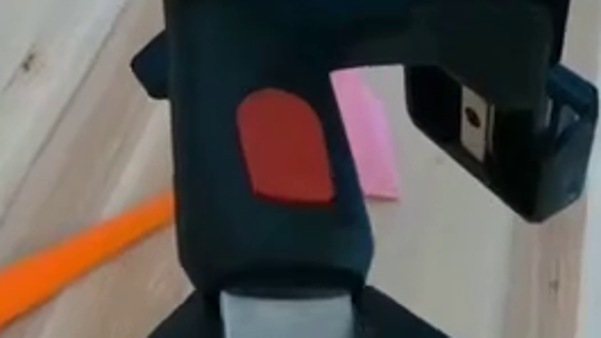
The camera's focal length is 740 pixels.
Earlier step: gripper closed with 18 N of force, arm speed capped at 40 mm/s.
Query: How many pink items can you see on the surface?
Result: There's one pink item in view.
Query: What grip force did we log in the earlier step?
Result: The logged grip force was 18 N.
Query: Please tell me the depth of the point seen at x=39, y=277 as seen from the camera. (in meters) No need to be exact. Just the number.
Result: 0.26
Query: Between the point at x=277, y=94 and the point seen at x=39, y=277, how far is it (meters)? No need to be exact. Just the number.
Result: 0.18
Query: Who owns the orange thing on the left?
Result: Can't tell from the photo.
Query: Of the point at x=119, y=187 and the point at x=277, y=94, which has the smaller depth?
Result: point at x=277, y=94
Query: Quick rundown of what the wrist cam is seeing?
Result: Dark gripper hardware with a red patch fills much of the view over a light wooden surface. A long orange item comes in from the left, and a flat pink item is partly hidden behind the gripper.
